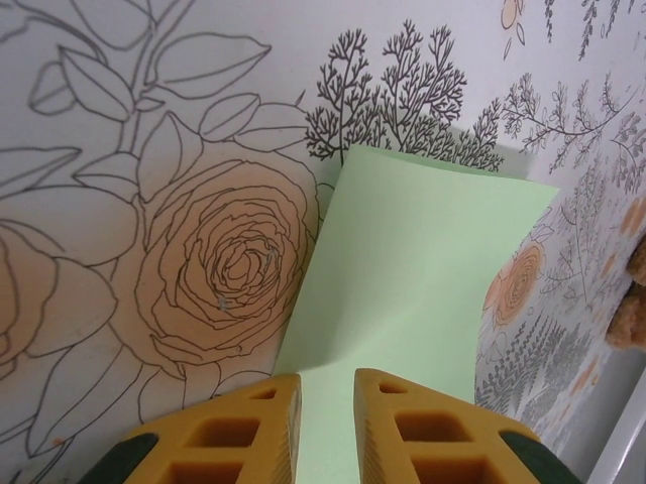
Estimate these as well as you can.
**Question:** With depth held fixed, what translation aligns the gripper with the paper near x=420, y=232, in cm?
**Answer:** Right 2.3 cm, up 3.1 cm.

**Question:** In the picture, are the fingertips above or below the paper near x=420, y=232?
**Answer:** Below.

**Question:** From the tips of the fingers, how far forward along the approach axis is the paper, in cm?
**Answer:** ~2.1 cm.

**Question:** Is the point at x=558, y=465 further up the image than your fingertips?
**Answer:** No.

